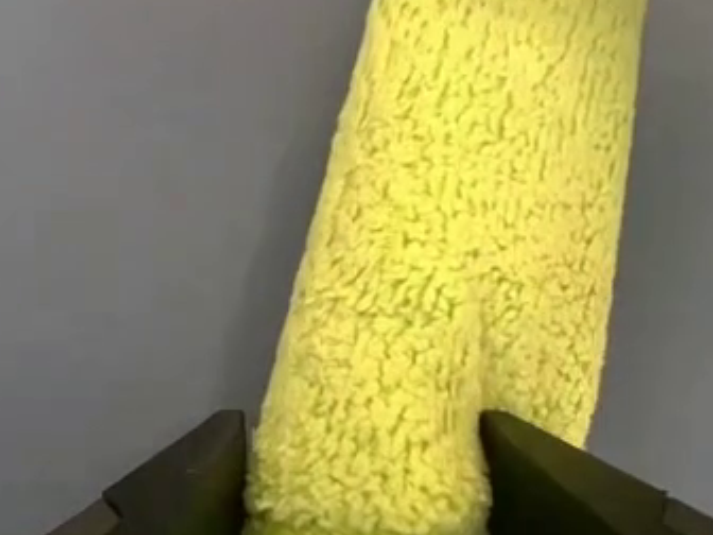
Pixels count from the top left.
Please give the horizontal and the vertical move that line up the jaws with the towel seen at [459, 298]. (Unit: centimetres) 1.7cm right and 2.0cm up
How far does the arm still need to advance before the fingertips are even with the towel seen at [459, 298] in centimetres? 1.1cm
